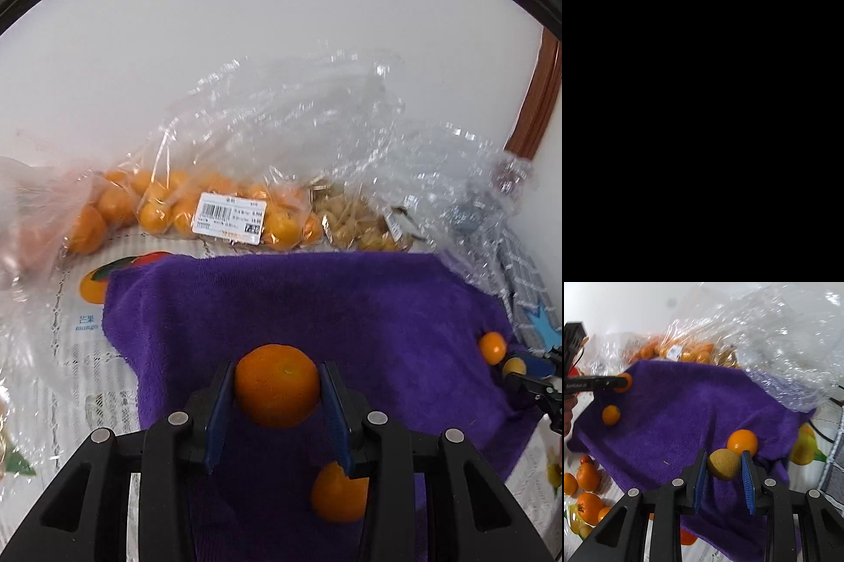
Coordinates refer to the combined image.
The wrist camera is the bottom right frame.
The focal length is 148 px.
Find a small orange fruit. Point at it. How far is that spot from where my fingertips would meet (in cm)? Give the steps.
Where the fingertips would meet: pixel (725, 457), depth ≈ 12.9 cm
Small orange fruit: pixel (742, 442), depth ≈ 14.3 cm
Forward = object depth - fingertip depth = 14.3 - 12.9 = 1.4 cm
Right of the fingertips ≈ 1.8 cm
Down from the fingertips ≈ -1.2 cm
Total distance = √(forward² + right² + down²) = √(1.4² + 1.8² + (-1.2)²) = 2.6 cm
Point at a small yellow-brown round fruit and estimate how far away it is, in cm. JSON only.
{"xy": [724, 464], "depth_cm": 11.0}
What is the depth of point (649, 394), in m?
0.245
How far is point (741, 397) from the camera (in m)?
0.218
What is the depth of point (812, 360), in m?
0.168
